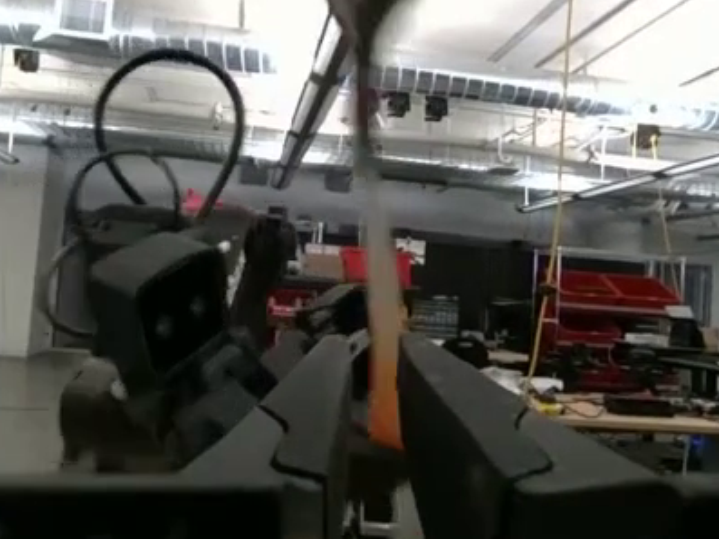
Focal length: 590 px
distance camera pixel column 299, row 281
Round it.
Its depth is about 2.2 m.
Depth reading at pixel column 451, row 174? Round it.
It's about 5.2 m away.
Please determine how far apart pixel column 634, row 433 and pixel column 710, row 221 are. Round it.
Around 4.1 m, point to point.
Pixel column 431, row 290 — depth? Round it.
About 4.9 m from the camera.
